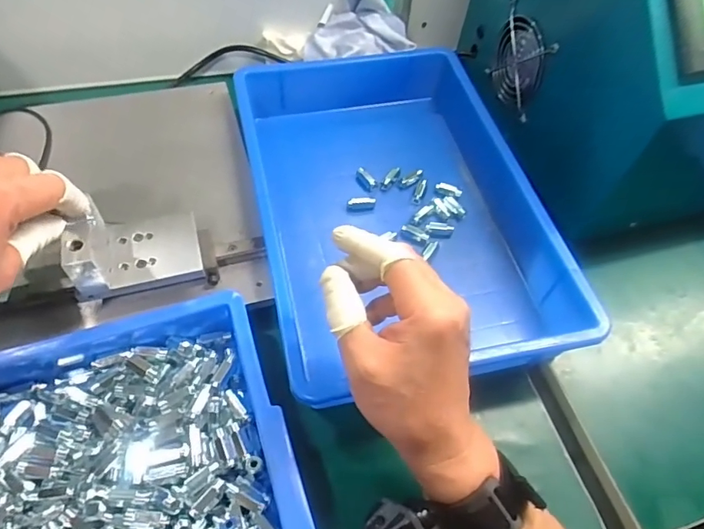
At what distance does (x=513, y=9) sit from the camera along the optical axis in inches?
19.35

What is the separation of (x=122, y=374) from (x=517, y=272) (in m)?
0.347

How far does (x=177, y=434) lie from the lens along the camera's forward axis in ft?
1.153

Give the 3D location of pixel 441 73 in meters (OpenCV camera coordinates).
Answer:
(0.101, -0.214, 0.560)

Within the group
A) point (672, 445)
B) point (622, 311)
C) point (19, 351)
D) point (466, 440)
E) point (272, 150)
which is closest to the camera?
point (466, 440)

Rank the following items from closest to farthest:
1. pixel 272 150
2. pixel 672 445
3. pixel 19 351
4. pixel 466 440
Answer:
pixel 466 440
pixel 19 351
pixel 672 445
pixel 272 150

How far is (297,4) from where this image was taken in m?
0.575

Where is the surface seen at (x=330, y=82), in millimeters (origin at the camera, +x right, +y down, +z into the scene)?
(-24, -204, 561)

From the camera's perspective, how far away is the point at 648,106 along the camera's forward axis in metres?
0.382

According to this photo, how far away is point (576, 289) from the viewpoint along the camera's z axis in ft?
1.307

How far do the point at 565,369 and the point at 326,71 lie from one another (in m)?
0.388

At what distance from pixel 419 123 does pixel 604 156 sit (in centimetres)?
20.2

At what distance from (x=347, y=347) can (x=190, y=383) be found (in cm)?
15.1

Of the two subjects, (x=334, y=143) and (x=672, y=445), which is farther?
(x=334, y=143)

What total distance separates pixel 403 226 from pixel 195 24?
1.144 feet

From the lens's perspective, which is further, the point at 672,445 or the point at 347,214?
the point at 347,214

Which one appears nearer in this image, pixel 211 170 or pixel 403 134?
pixel 211 170

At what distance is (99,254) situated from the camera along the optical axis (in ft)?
1.247

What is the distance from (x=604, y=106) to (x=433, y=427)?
0.323 metres

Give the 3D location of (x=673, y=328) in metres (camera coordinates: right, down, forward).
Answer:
(0.292, 0.058, 0.452)

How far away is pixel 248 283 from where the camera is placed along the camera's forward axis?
0.420 meters

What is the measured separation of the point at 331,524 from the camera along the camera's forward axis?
34.6cm

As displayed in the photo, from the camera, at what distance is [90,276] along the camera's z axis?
35.9 centimetres
